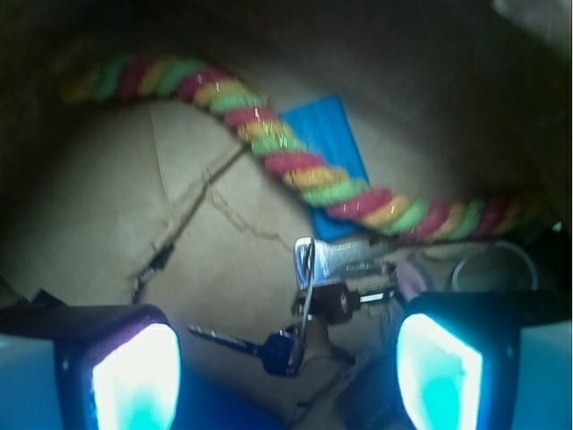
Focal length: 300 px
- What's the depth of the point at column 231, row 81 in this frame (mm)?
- 131 millimeters
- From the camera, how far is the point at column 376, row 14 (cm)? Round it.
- 11 centimeters
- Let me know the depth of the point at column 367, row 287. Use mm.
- 140 millimeters
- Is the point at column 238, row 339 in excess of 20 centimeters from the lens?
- no
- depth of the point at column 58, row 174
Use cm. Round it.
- 14 centimeters
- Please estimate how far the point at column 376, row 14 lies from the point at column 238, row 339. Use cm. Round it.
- 15 centimeters
